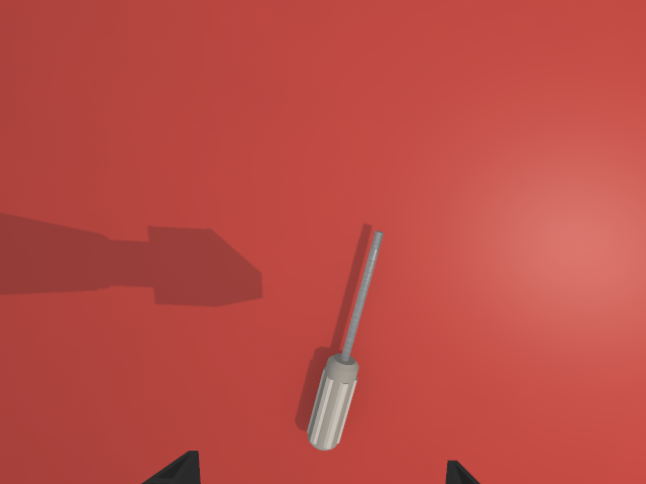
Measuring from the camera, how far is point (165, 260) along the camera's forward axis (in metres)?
0.27

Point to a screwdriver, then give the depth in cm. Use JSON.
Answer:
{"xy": [340, 374], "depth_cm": 24.8}

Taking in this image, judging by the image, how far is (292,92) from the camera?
0.24 metres

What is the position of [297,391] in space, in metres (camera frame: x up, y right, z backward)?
(-0.097, -0.016, -0.277)

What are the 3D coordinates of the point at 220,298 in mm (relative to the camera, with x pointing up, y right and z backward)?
(-35, -63, -269)

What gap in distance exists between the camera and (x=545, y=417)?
260 millimetres

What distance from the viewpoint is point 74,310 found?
0.926ft

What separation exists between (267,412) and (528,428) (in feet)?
0.56

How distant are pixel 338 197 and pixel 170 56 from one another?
120 millimetres

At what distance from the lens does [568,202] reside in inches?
9.11

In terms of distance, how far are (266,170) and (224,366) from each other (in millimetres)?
128

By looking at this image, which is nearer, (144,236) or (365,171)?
(365,171)

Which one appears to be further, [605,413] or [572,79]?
[605,413]

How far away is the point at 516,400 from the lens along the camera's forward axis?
260 millimetres

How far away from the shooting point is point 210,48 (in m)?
0.24

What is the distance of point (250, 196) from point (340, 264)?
0.07m

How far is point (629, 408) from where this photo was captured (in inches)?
9.94
